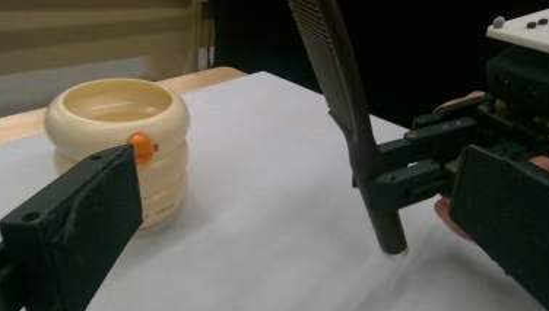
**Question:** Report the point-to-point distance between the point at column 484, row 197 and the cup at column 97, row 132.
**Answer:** They're about 0.209 metres apart.

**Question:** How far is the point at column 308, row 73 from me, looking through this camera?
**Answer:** I'd say 1.356 metres.

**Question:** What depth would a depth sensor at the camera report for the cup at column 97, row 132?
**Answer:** The cup at column 97, row 132 sits about 0.202 metres away.

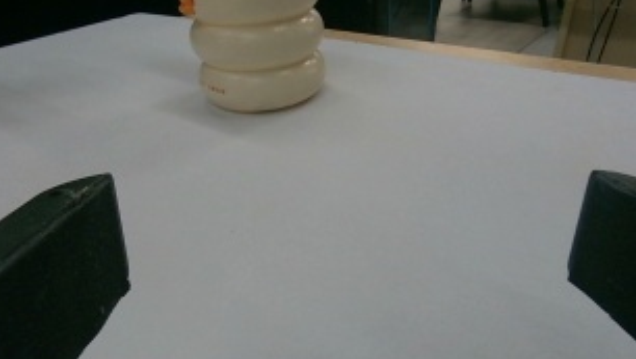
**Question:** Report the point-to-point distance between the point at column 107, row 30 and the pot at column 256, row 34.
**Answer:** They're about 0.412 metres apart.

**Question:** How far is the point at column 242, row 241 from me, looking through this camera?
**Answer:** I'd say 0.220 metres.

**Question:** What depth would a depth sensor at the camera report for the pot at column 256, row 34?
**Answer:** The pot at column 256, row 34 sits about 0.315 metres away.

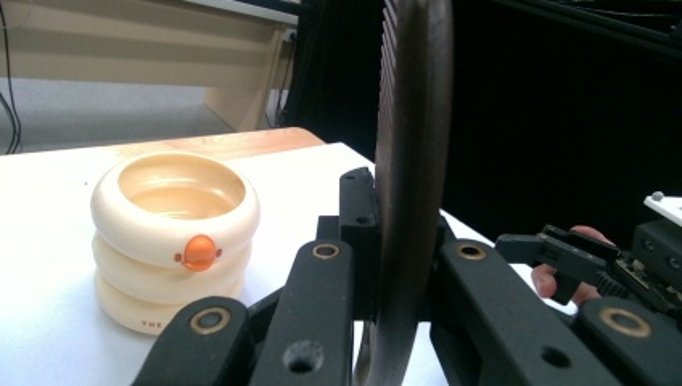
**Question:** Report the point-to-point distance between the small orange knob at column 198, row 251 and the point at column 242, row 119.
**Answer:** They're about 1.888 metres apart.

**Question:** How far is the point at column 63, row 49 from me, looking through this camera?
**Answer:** I'd say 1.194 metres.

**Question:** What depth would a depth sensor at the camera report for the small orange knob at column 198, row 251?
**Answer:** The small orange knob at column 198, row 251 sits about 0.198 metres away.

